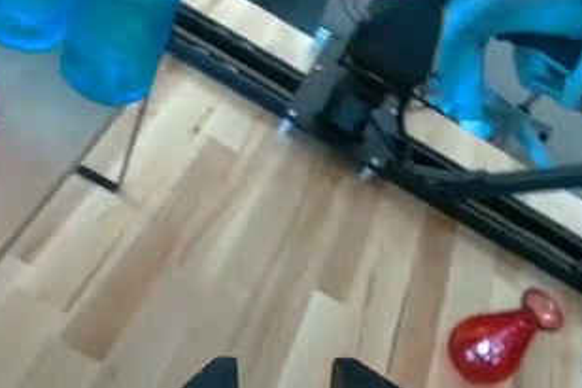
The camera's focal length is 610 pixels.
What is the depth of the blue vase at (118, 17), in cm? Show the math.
True size ~ 5.8 cm
Edge pixels: (75, 9), (170, 27)
Size in the image = sqrt((170 - 75)**2 + (27 - 9)**2) = 97 px
Distance = focal length * true size / size in the image = 610 * 5.8 / 97 = 36.5 cm
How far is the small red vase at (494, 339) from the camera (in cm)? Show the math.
True size ~ 10.6 cm
Edge pixels: (461, 373), (543, 291)
Size in the image = sqrt((543 - 461)**2 + (373 - 291)**2) = 116 px
Distance = focal length * true size / size in the image = 610 * 10.6 / 116 = 55.7 cm
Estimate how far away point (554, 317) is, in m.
0.53
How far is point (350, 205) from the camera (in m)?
0.67
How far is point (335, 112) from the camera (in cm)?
68.2
